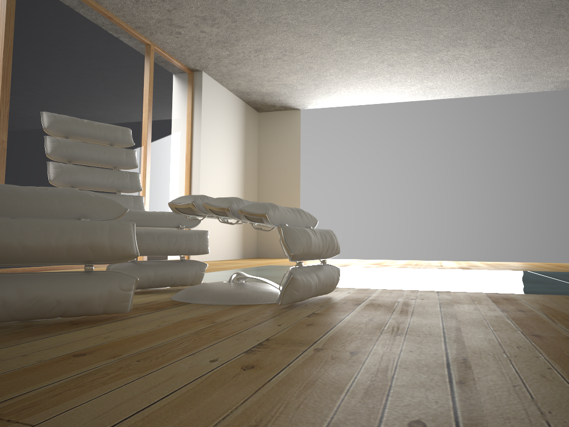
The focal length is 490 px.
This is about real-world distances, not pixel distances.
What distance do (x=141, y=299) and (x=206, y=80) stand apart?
16.0ft

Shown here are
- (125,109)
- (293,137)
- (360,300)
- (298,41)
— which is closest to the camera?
(360,300)

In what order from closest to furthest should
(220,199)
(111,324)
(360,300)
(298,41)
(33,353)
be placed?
1. (33,353)
2. (111,324)
3. (220,199)
4. (360,300)
5. (298,41)

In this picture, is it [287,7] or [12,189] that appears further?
[287,7]

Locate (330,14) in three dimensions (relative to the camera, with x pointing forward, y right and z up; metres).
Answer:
(4.78, 0.45, 1.78)

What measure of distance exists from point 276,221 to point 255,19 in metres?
3.53

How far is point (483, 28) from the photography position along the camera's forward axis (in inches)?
199

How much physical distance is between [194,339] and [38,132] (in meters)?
3.33

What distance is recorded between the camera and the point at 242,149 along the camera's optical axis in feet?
25.1

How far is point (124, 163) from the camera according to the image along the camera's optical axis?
9.91 feet

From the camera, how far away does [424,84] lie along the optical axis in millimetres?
6841

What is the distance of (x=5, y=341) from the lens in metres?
1.15

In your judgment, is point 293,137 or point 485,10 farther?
point 293,137

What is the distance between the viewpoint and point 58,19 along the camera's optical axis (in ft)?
13.6

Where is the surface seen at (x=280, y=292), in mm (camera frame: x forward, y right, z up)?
(1770, -13, -338)

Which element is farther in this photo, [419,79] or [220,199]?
[419,79]

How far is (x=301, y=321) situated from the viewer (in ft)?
4.89

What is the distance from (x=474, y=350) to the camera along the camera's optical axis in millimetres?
1101

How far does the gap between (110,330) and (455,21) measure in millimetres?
4698

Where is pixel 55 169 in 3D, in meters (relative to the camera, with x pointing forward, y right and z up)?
(2.66, -1.24, 0.16)

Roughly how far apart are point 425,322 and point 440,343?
0.32 metres

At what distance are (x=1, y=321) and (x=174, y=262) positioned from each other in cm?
116

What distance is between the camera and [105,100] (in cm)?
471
